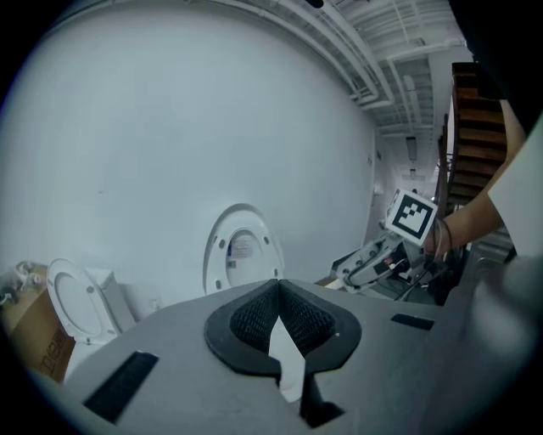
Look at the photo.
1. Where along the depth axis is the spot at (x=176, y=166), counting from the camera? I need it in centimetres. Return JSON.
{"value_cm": 50}
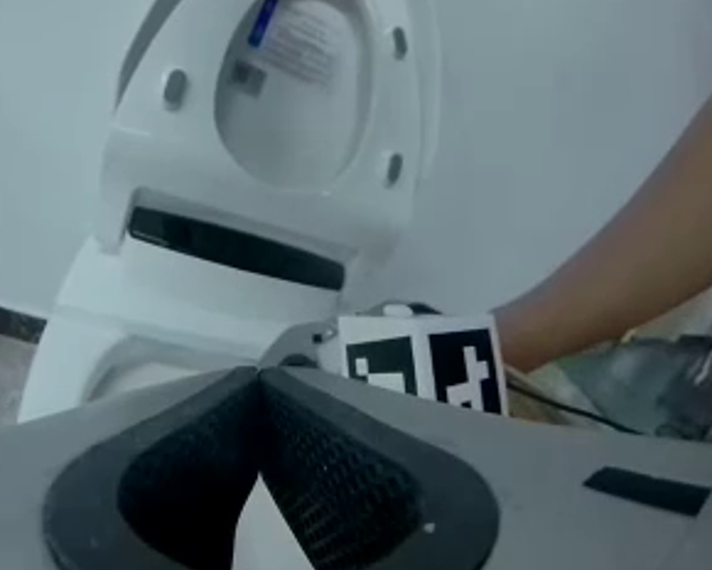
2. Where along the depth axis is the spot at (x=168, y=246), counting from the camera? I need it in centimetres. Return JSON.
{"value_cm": 39}
